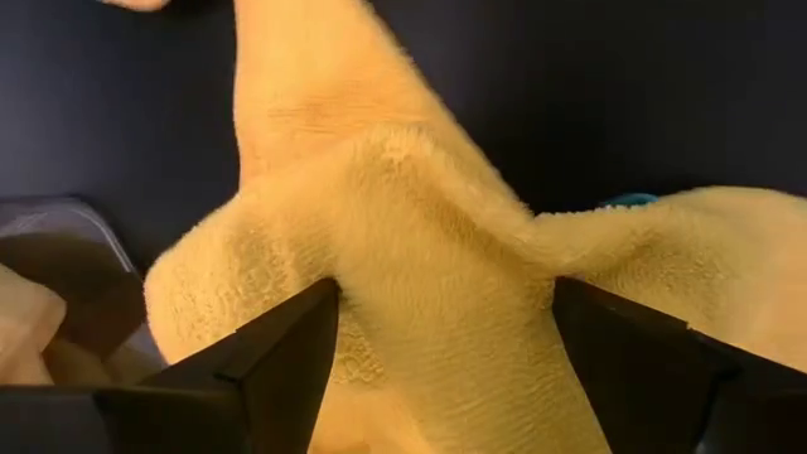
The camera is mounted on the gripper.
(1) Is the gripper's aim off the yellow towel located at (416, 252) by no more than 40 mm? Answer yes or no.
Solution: Yes.
